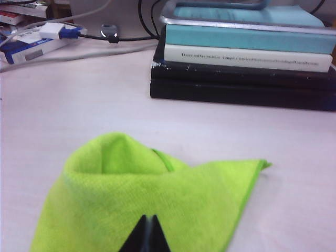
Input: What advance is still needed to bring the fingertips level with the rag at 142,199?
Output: Approx. 4.0 cm.
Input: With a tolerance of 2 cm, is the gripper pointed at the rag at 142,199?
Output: No.
